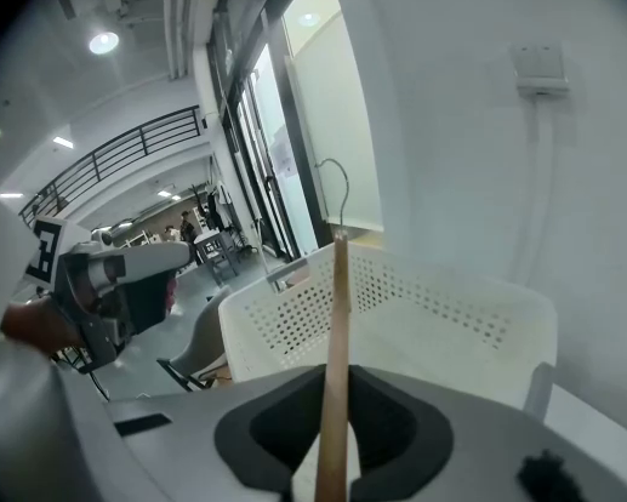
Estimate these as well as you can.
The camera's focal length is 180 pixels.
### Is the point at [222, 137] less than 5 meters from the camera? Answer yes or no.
yes

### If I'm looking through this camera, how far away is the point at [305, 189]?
It's roughly 1.49 meters from the lens.

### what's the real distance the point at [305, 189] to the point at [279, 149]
Roughly 0.56 meters in a straight line.

